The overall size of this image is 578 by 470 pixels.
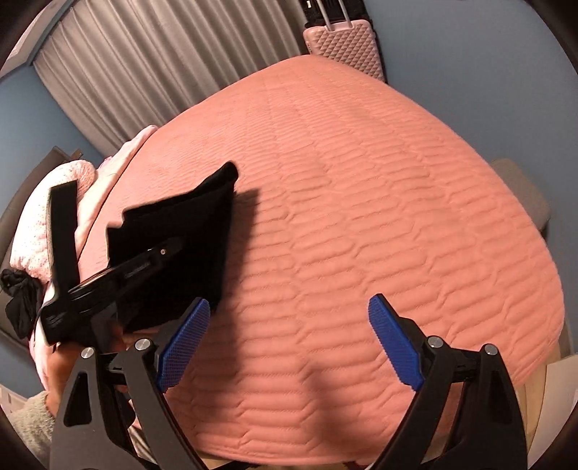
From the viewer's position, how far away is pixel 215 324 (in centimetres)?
24.2

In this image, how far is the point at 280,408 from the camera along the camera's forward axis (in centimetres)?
16.7

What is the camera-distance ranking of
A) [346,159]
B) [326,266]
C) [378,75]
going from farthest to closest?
[378,75] > [346,159] > [326,266]

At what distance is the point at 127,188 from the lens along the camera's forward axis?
2.271ft

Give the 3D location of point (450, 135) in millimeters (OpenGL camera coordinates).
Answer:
(285, 175, -287)

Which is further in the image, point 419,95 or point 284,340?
point 419,95

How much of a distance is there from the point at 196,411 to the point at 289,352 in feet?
0.46

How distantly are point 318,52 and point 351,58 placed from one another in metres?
0.22

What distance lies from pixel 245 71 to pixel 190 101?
1.615 feet

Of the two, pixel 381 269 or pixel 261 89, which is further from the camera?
pixel 261 89

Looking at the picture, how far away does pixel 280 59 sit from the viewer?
1.31m

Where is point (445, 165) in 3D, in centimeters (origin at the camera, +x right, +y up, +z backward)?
(23.2, 10.2, -25.8)

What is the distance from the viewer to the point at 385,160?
0.30m

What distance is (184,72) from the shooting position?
121.8 cm

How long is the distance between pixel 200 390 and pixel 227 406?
1.60 inches

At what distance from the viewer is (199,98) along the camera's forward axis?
1429 mm

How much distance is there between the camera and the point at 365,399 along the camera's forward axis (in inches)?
5.86

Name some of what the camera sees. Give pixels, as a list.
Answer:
- pants [202, 235]
